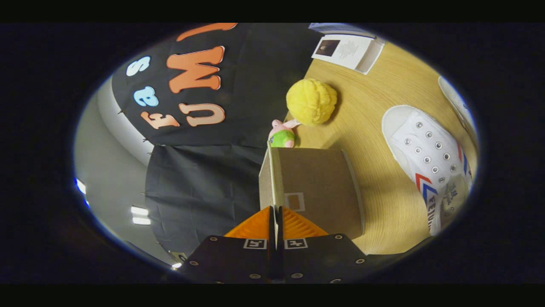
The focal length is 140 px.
[INFO] the spot at pixel (354,80) compared to the spot at pixel (193,85), nearer: The spot at pixel (354,80)
[INFO] the spot at pixel (179,84) depth value: 509 mm
[INFO] farthest of the spot at pixel (234,203) and the spot at pixel (269,232): The spot at pixel (234,203)
[INFO] the spot at pixel (256,98) distance from the spot at pixel (193,85): 369 mm
[INFO] depth at the spot at pixel (256,98): 705 mm
[INFO] the spot at pixel (197,107) depth estimate: 699 mm
[INFO] the spot at pixel (197,107) distance from the spot at pixel (234,203): 810 mm
